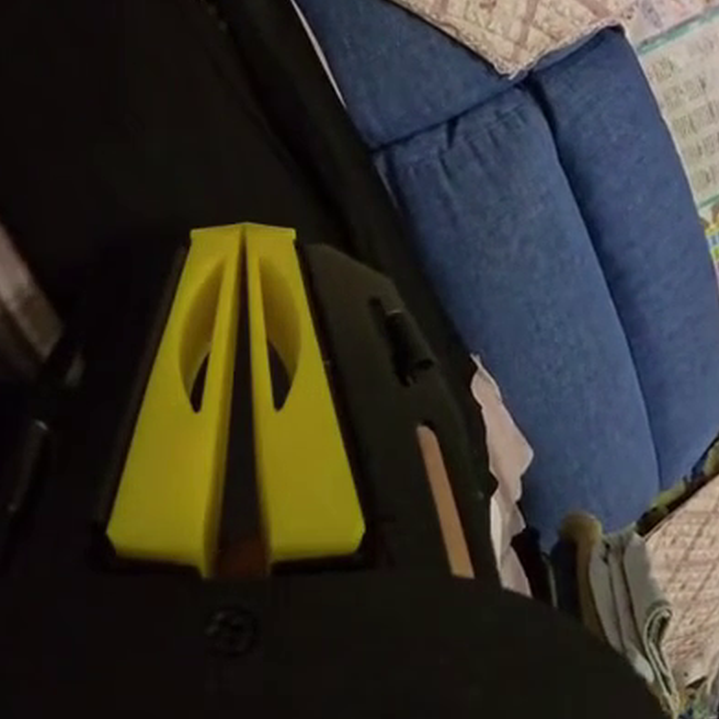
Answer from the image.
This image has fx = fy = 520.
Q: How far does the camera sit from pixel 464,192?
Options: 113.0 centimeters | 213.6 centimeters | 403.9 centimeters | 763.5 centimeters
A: 113.0 centimeters
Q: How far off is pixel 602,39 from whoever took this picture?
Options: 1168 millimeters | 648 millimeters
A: 1168 millimeters
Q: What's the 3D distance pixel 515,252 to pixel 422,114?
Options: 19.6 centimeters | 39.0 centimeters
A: 39.0 centimeters
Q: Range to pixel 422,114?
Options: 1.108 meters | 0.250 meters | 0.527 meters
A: 1.108 meters
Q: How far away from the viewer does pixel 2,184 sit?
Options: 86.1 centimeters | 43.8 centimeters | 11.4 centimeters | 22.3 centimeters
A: 22.3 centimeters
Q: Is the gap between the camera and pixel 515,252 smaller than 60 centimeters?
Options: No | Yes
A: No
